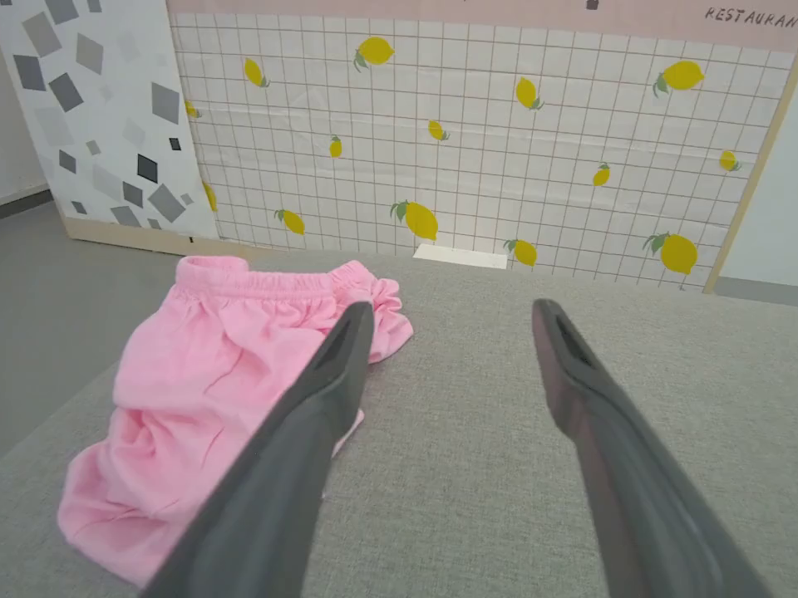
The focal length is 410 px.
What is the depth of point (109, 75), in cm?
94.0
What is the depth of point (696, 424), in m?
0.27
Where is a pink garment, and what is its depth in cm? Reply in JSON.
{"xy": [218, 351], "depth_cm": 23.4}
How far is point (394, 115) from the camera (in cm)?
86.8
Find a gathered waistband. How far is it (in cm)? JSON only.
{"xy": [207, 275], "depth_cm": 26.4}
